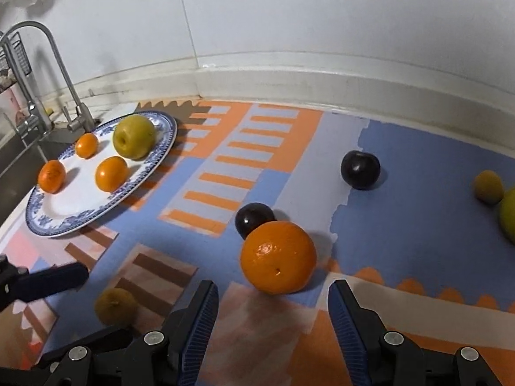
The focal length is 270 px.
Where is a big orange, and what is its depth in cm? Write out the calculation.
Pixel: (278, 256)
Opposite edges: (240, 257), (317, 257)
Apparent size = 317 - 240 = 77 px
True size ~ 4.0 cm
Distance from the camera = focal length * true size / apparent size = 270 * 4.0 / 77 = 14.0 cm
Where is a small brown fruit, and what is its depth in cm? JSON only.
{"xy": [488, 186], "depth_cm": 16.5}
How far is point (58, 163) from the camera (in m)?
0.252
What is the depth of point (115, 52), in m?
0.366
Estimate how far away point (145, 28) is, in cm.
31.2
